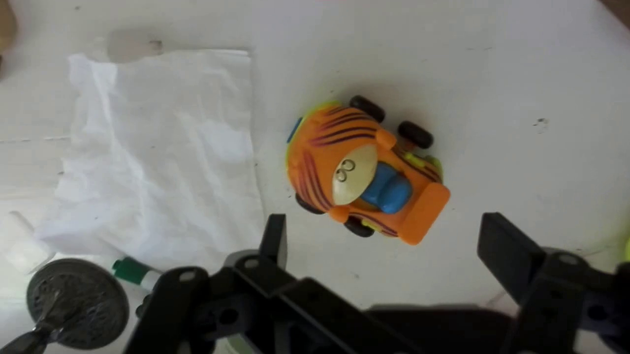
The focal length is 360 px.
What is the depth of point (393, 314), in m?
0.093
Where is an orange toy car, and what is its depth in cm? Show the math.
Location: (360, 177)
Opposite edges: (292, 131), (441, 209)
Span in the image = sqrt((441 - 292)^2 + (209 - 131)^2) = 168 px
Physical span ≈ 11.9 cm
Distance = focal length * physical span / span in the image = 360 * 11.9 / 168 = 25.5 cm
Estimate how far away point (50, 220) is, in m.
0.307
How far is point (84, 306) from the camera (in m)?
0.333
